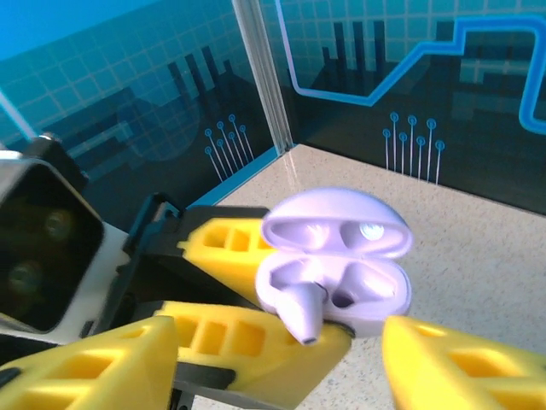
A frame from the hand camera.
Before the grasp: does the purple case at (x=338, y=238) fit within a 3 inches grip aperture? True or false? True.
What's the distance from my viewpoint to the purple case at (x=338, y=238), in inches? About 4.2 inches.
